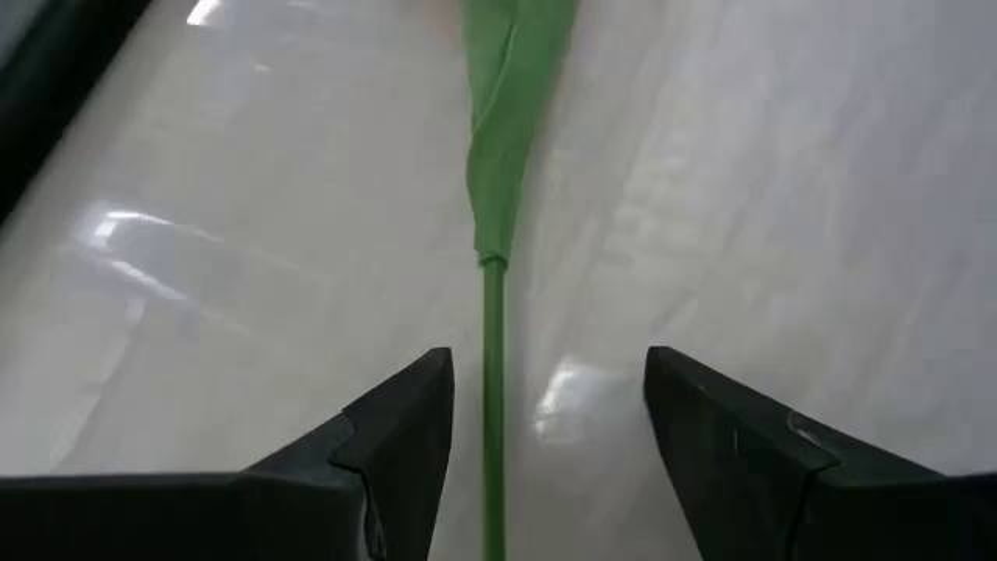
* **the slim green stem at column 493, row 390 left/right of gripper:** left
